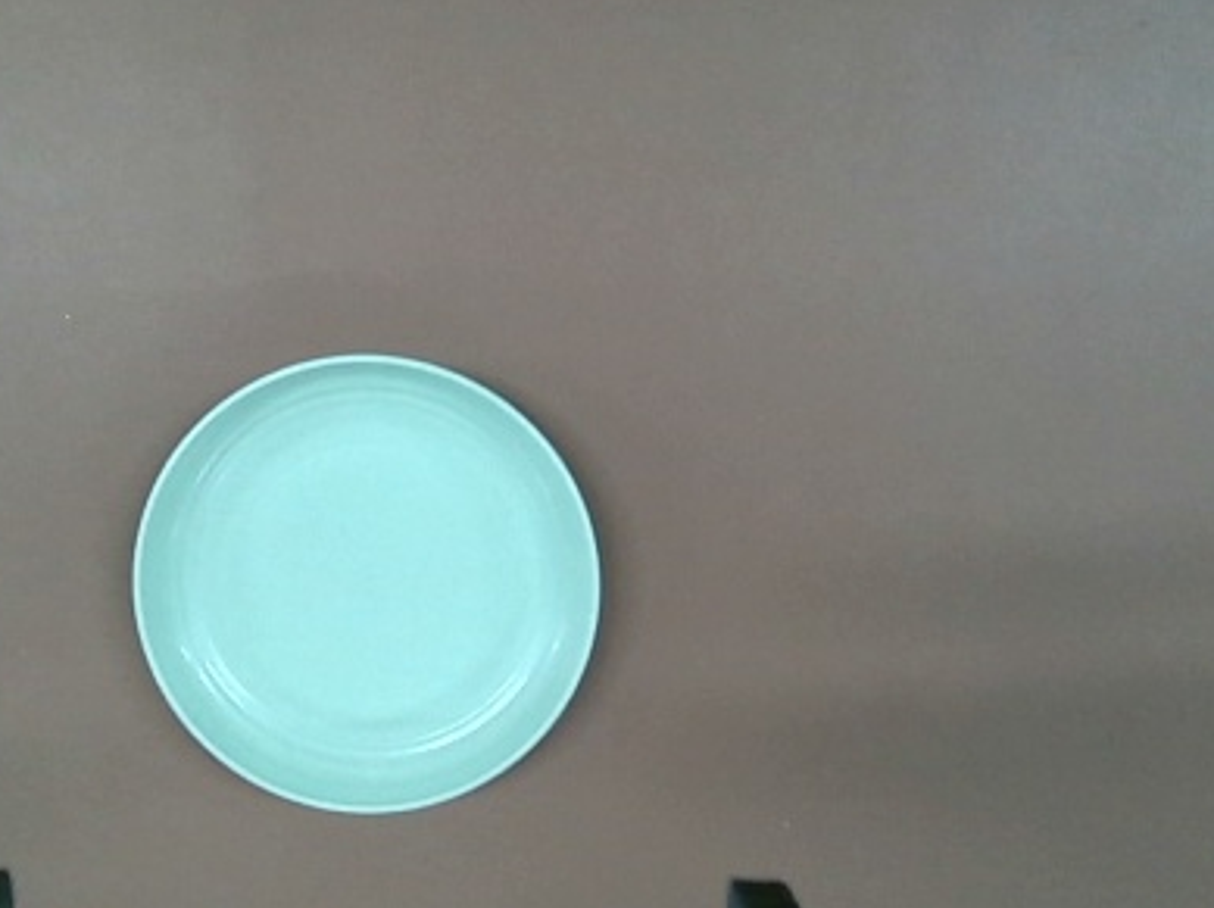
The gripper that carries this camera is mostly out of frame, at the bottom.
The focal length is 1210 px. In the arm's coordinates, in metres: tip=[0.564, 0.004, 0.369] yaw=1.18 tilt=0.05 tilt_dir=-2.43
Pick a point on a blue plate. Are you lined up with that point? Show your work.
Blue plate: pixel (366, 553)
Spot straight below the gripper: (466, 525)
Error right in the picture ~ -0.045 m
Error up in the picture ~ -0.012 m
Picture right, in the arm's axes = (cos(yaw), sin(yaw)) = (cos(1.18), sin(1.18)) = (0.381, 0.925)
Picture up, in the arm's axes = (-sin(yaw), cos(yaw)) = (-0.925, 0.381)
Move = error right * picture right + error up * picture up = -0.045 * (0.381, 0.925) + (-0.012) * (-0.925, 0.381) = (-0.006, -0.046) m
New position = tip + move = (0.564, 0.004) + (-0.006, -0.046) = (0.558, -0.042) m
Length of the move = sqrt((-0.006)**2 + (-0.046)**2) = 0.046 m
Lined up (within 0.02 m)? 0.046 >= 0.02, so no
